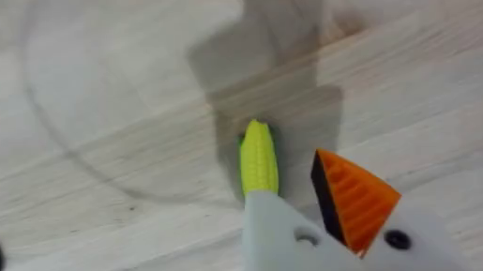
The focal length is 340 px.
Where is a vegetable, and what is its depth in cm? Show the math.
Position in the image: (259, 158)
Edge pixels: (239, 158), (276, 156)
Size in pixels = √((276 - 239)² + (158 - 156)²) = 37 px
Actual size ≈ 3.3 cm
Distance = focal length · actual size / size in pixels = 340 · 3.3 / 37 = 30.3 cm
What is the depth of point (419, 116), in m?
0.304
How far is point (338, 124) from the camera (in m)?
0.306
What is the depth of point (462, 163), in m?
0.319
